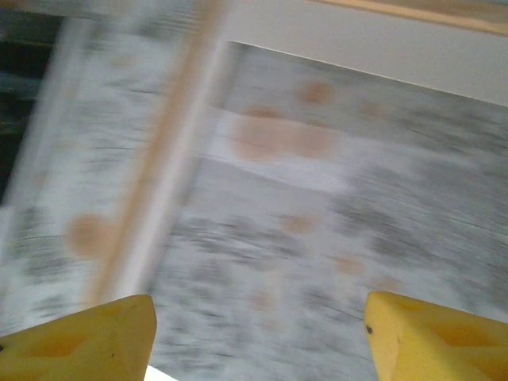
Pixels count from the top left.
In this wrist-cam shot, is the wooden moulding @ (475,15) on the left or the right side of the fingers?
right
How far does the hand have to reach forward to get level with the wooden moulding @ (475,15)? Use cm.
18.9 centimetres
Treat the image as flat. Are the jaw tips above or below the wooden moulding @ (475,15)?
below
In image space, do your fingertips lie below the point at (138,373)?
no
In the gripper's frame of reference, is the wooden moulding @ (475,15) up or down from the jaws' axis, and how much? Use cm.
9.3 centimetres up
